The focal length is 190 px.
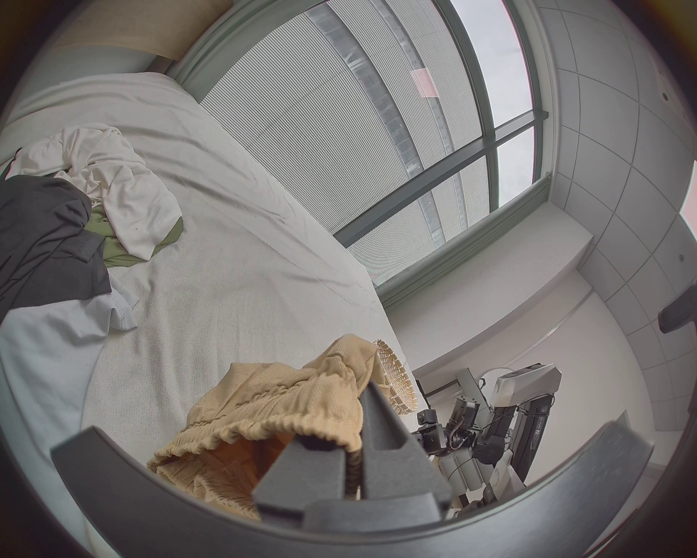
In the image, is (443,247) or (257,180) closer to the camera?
(257,180)

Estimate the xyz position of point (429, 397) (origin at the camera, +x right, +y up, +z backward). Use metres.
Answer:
(1.089, -1.579, -2.117)

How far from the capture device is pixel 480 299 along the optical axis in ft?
5.68

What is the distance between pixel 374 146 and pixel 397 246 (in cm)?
88.0

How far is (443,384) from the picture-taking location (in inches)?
83.19

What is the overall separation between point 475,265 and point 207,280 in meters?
2.35

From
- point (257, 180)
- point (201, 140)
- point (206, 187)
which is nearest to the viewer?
point (206, 187)

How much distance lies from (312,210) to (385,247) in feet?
2.39

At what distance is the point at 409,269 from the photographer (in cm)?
188.3

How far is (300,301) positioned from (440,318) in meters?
1.81

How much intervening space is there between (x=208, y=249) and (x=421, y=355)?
80.16 inches

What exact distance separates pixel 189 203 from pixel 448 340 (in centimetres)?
214.9

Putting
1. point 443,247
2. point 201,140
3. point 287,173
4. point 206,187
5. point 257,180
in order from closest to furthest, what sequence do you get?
1. point 206,187
2. point 201,140
3. point 257,180
4. point 287,173
5. point 443,247

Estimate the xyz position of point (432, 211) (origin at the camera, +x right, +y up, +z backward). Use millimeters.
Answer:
(744, 586, -1511)

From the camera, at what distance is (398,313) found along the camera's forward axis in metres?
2.15

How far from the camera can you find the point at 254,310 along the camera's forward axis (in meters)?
0.35

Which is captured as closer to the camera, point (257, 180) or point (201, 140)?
point (201, 140)

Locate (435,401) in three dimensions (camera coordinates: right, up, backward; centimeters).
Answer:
(115.5, -161.4, -207.4)

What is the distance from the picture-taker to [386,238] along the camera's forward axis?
159.7 cm

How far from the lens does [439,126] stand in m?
1.07

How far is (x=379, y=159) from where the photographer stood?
1.18 meters

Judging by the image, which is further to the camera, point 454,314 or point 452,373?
point 452,373

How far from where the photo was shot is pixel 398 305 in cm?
216.3
